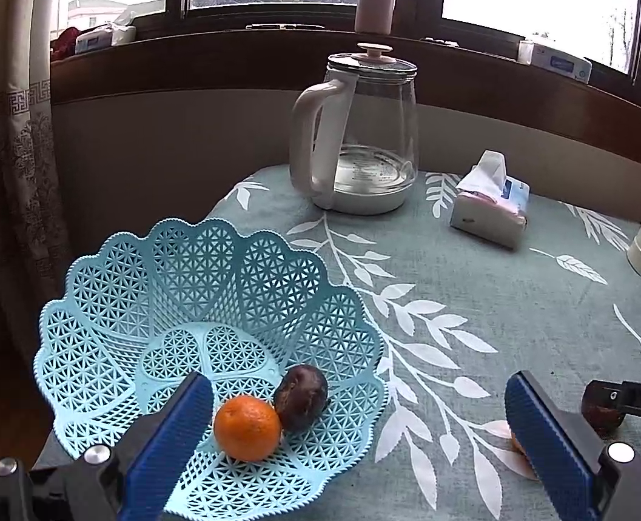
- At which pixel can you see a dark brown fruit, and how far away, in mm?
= column 603, row 416, 207 millimetres
